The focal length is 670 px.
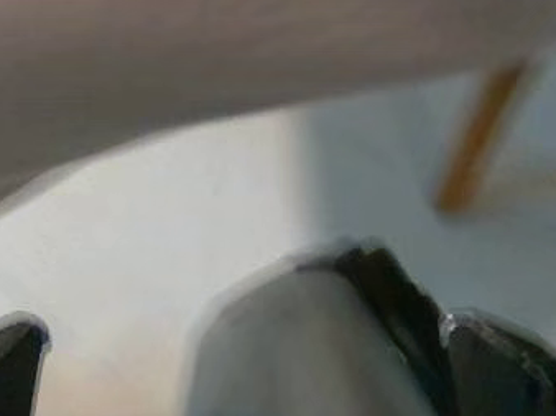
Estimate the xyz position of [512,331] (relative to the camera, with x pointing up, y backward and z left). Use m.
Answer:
(-0.018, -0.100, -0.034)

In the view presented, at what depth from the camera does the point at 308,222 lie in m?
0.513

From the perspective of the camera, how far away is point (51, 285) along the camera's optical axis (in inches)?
21.58

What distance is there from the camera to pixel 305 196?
517mm

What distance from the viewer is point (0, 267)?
56.5cm

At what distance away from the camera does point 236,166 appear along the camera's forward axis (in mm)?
535

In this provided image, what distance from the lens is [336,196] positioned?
0.512 m

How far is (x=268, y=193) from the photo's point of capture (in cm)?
52.5

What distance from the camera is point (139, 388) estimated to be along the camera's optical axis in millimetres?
508

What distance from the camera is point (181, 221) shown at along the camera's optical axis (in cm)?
53.5
